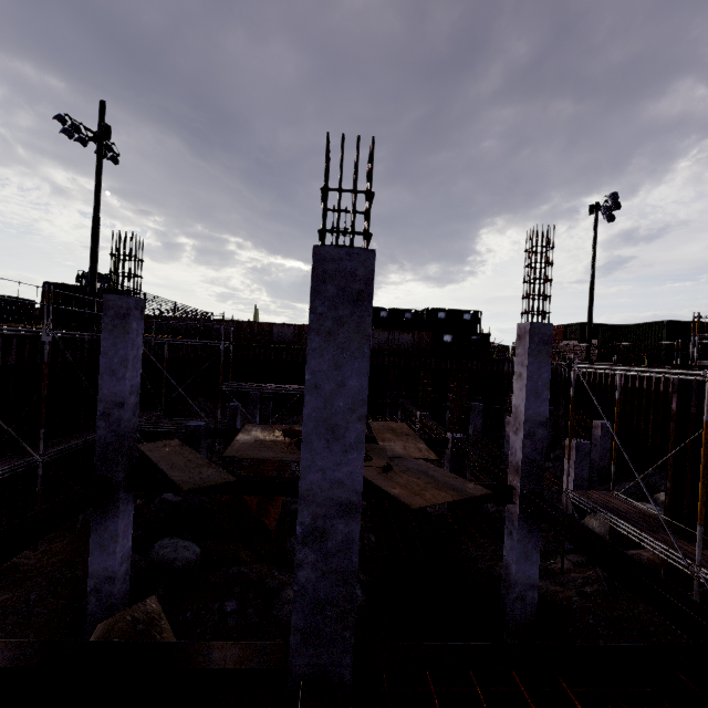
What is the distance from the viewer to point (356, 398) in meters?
3.38

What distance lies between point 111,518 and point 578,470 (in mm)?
15564

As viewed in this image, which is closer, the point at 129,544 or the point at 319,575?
the point at 319,575

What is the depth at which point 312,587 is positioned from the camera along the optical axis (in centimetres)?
337

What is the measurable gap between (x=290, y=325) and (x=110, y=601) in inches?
1118

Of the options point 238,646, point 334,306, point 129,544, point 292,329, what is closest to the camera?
point 334,306

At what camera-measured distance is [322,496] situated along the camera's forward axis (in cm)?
337

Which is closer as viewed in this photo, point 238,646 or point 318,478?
point 318,478

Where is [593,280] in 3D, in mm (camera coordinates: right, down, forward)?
(16914, -5195, 25000)

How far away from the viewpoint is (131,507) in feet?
28.1

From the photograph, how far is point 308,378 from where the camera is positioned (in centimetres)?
336

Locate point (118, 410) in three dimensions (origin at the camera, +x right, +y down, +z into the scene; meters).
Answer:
(-5.36, 1.30, 8.07)

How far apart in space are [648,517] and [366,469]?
7.69 meters

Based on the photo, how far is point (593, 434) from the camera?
19.8m

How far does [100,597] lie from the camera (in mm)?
8078

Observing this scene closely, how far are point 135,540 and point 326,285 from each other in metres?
13.0

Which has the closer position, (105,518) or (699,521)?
(699,521)

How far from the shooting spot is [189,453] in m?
10.1

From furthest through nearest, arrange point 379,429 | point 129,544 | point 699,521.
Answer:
point 379,429
point 129,544
point 699,521

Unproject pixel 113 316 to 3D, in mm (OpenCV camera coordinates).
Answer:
(-5469, -842, 8047)

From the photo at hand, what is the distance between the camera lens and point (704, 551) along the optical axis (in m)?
7.79

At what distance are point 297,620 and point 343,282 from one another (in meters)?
3.24

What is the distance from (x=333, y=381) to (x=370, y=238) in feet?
4.76
